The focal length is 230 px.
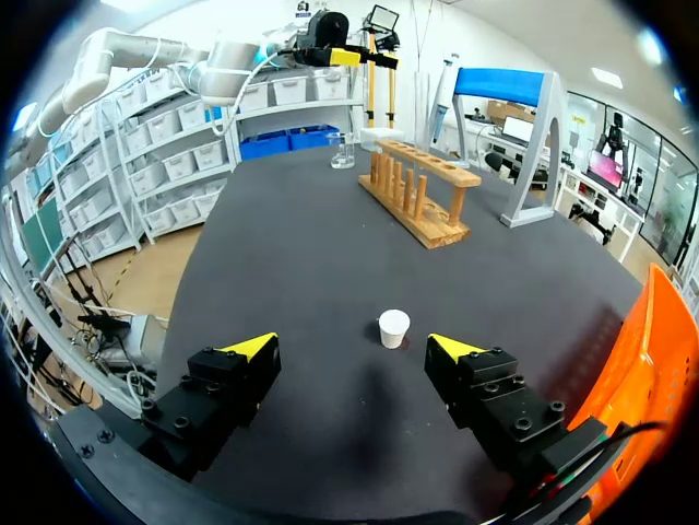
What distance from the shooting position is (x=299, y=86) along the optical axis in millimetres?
1465

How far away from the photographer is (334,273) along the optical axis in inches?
9.36

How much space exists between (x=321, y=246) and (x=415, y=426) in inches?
8.53

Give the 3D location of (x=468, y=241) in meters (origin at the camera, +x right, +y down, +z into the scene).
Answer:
(0.149, -0.020, 0.277)

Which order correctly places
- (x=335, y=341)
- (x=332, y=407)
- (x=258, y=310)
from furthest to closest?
(x=258, y=310)
(x=335, y=341)
(x=332, y=407)

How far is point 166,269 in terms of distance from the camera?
1.417 meters

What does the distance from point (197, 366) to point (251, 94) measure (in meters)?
2.032

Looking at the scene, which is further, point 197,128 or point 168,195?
point 168,195

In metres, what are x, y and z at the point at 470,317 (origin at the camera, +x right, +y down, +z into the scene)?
(0.104, 0.055, 0.184)

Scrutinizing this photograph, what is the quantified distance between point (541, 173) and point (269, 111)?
144.29 inches

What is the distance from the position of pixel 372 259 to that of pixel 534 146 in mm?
299

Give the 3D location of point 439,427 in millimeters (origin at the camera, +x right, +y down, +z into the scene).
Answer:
(56, 112, 113)

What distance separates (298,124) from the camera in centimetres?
210.6

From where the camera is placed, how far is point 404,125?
2.399 metres

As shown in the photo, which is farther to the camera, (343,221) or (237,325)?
(343,221)

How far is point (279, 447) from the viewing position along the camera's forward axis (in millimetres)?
104

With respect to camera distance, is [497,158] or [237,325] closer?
[237,325]

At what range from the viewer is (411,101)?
87.77 inches

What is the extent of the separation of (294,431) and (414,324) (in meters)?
0.127

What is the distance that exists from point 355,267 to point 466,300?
0.393 feet

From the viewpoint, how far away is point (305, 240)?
0.290m

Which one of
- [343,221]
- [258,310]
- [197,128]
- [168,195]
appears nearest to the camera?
[258,310]

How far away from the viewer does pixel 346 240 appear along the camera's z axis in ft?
0.942
